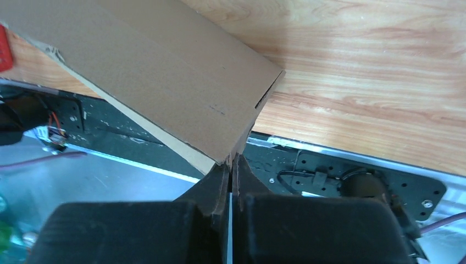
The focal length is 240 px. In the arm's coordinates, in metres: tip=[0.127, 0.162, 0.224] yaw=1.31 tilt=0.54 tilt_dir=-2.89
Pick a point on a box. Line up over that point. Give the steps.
Box: at (177, 73)
Spot straight below the gripper: (270, 84)
Gap right in the picture ≈ -0.041 m
Gap up in the picture ≈ 0.047 m
Picture right, in the arm's axes = (cos(yaw), sin(yaw)) = (cos(1.31), sin(1.31)) = (0.258, 0.966)
Picture up, in the arm's axes = (-sin(yaw), cos(yaw)) = (-0.966, 0.258)
Move = gap right × picture right + gap up × picture up = -0.041 × (0.258, 0.966) + 0.047 × (-0.966, 0.258) = (-0.056, -0.027) m
Goal = tip + move = (0.127, 0.162) + (-0.056, -0.027) = (0.071, 0.135) m
Distance to move = √((-0.056)² + (-0.027)²) = 0.062 m
Already lined up (within 0.02 m)? 0.062 ≥ 0.02, so no
